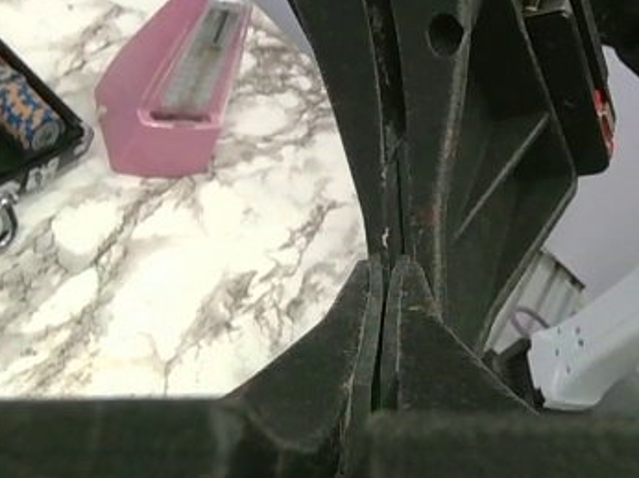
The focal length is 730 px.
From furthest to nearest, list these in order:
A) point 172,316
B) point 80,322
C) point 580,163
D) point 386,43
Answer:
point 172,316
point 80,322
point 580,163
point 386,43

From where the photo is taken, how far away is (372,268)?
5.51 inches

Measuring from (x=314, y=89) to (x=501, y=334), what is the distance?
370mm

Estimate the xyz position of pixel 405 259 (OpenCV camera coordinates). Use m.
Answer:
(0.017, 0.004, 0.144)

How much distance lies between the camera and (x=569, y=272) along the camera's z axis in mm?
938

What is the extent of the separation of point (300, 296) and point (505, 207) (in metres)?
0.543

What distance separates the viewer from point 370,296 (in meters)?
0.121

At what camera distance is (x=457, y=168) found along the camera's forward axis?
167 mm

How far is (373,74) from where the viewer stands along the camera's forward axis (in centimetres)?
16.3

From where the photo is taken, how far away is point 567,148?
0.188m

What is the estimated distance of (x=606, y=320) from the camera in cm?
54.4

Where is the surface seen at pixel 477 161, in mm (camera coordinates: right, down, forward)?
(39, -19, 175)

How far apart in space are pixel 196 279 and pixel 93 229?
0.097 m

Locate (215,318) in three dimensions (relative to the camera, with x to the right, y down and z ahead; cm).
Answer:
(-9.0, 6.9, 66.3)

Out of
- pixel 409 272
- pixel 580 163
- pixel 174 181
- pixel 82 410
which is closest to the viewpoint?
pixel 82 410

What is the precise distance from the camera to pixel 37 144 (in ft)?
2.080

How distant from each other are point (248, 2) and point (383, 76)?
0.465 metres

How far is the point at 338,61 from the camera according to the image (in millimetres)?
168

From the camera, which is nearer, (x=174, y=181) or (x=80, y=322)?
(x=80, y=322)

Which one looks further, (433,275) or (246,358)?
(246,358)

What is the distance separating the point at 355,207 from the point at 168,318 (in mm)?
261

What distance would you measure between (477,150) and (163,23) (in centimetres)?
50.7

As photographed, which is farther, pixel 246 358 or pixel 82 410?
pixel 246 358
